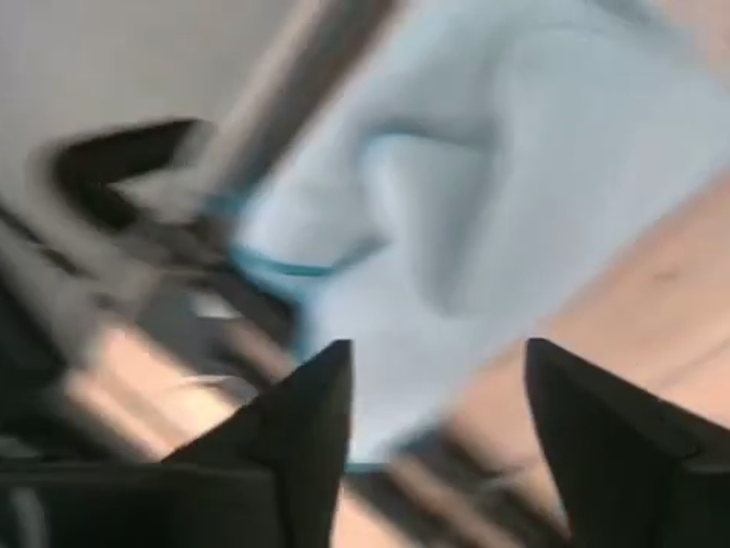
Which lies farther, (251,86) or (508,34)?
(251,86)

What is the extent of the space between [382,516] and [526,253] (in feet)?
0.644

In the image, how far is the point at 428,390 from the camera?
26.2 cm

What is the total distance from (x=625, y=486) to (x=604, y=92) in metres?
0.174

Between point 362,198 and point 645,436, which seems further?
point 362,198

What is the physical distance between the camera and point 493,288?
234mm

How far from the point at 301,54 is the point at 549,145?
0.118 m

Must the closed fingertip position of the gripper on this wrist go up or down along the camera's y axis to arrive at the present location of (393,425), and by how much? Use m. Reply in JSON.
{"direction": "down", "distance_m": 0.064}

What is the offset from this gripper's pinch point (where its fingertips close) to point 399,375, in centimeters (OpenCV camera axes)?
(0.1, 3.3, 15.0)

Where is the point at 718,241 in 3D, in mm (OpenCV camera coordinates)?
(156, -14, 206)

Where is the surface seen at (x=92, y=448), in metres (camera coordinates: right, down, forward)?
(-0.213, 0.137, 0.396)

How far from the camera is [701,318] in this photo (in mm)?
221

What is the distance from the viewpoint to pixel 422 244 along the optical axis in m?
0.231

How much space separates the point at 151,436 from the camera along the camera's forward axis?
36.2 centimetres

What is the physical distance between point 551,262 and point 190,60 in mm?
200

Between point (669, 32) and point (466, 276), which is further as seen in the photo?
point (466, 276)

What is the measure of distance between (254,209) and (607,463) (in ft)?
0.696

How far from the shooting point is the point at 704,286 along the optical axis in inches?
8.45

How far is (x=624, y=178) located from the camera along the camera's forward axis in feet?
0.662

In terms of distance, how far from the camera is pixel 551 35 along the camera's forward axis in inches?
7.61

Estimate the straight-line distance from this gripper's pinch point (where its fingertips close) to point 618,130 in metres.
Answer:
0.146

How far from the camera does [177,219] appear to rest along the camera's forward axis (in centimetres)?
25.5

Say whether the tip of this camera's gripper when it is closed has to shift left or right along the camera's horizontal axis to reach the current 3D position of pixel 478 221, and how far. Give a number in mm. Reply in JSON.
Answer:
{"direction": "right", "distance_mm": 35}

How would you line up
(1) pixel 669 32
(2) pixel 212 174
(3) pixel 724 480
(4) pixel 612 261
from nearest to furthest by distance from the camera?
(3) pixel 724 480, (1) pixel 669 32, (4) pixel 612 261, (2) pixel 212 174

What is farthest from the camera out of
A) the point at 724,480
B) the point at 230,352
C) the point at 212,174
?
the point at 230,352

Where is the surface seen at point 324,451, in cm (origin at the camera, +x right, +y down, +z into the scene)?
(-0.6, 2.9, 8.0)

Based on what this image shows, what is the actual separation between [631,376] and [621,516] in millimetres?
202
